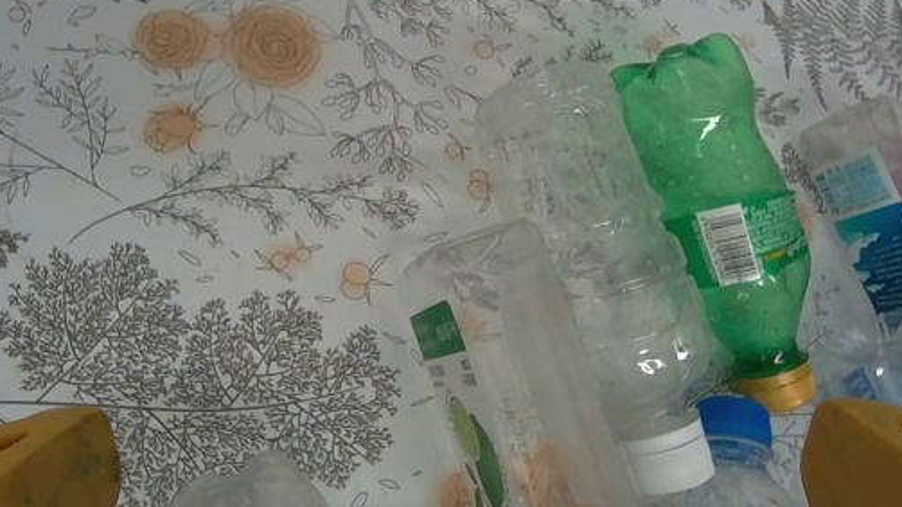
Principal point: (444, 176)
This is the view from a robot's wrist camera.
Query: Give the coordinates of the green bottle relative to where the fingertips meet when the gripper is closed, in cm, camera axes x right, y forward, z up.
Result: (9.9, 19.6, 6.5)
